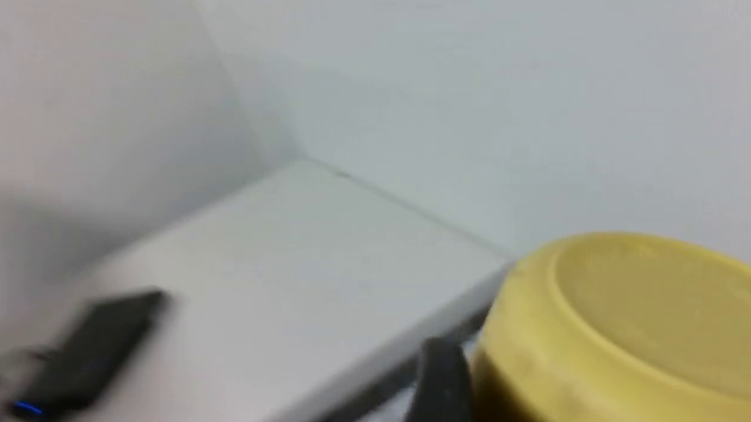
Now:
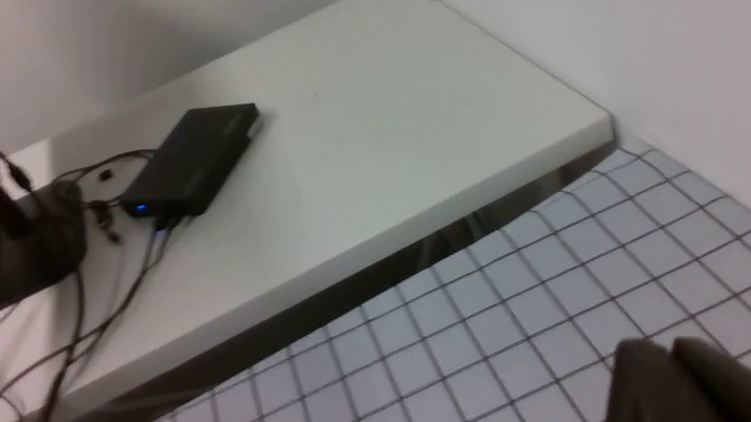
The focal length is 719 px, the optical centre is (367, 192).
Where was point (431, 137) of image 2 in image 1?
[342, 305]
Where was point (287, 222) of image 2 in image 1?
[194, 408]
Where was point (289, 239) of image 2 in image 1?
out of view
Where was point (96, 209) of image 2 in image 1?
out of view
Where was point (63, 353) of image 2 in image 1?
out of view
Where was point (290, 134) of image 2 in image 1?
[197, 316]
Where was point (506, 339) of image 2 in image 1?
out of view
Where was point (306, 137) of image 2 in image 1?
[214, 318]
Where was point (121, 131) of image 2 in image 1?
[13, 331]
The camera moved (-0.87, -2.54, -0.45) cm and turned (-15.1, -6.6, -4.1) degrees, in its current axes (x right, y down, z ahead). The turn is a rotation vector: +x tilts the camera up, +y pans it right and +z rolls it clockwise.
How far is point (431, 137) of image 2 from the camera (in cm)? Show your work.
Same point in image 1: (342, 305)
Lens distortion: small
Corrected for the turn = (342, 305) rotated by (15.1, 6.6, 4.1) degrees = (424, 115)
Disparity in y = 115 - 137 = -22 px
Pixels from centre = 115 - 192 = -77 px
Depth = (focal length * move down - pixels from centre * move ahead) / disparity = (719 * (-2.54) - (-77) * (-0.45)) / (-22) = (-1826.26 - 34.65) / (-22) = -1860.91 / (-22) = 84.6 cm
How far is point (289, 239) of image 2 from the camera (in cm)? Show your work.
Same point in image 1: out of view, so can't triangulate
Depth: about 79.1 cm
